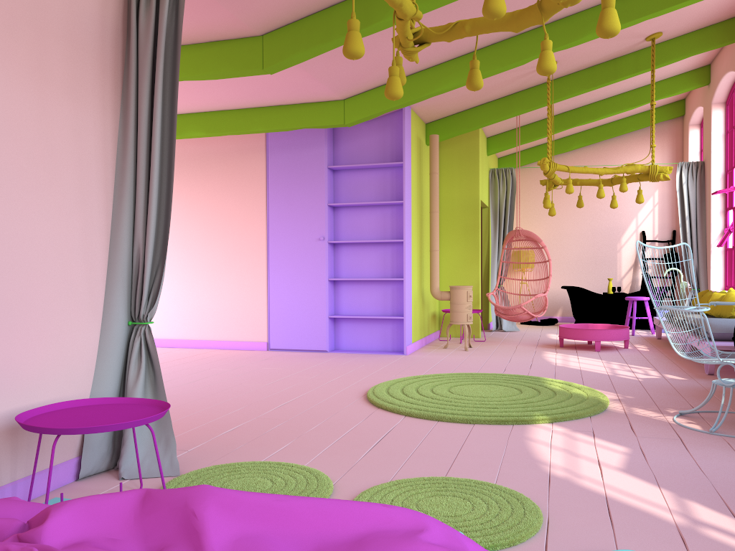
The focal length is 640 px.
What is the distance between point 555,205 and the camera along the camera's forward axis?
40.7 ft

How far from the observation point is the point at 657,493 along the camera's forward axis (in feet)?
9.60

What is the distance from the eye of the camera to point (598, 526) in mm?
2558

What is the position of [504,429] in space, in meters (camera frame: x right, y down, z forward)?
(0.89, 0.95, 4.12)

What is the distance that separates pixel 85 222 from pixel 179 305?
5547mm

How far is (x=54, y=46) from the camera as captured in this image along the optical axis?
3037 millimetres

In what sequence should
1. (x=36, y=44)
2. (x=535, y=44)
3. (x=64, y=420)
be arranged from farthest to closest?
(x=535, y=44)
(x=36, y=44)
(x=64, y=420)

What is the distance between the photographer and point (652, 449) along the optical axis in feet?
12.0

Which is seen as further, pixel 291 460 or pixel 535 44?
pixel 535 44

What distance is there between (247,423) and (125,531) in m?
2.79

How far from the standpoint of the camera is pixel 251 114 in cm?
739

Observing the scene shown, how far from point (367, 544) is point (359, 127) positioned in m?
7.09

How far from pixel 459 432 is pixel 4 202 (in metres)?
2.83

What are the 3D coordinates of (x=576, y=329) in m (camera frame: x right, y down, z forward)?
(2.66, 0.60, 8.09)

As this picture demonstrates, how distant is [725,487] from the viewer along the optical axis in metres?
3.01

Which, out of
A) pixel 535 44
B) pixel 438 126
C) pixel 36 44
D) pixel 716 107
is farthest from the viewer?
pixel 716 107

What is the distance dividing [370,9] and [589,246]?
864 centimetres

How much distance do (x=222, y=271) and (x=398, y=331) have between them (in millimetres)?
2459

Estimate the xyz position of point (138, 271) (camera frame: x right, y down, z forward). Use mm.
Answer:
(-1258, -62, 3501)

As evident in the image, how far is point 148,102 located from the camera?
342 centimetres

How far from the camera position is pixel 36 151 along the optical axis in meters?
2.93

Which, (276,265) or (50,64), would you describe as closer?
(50,64)
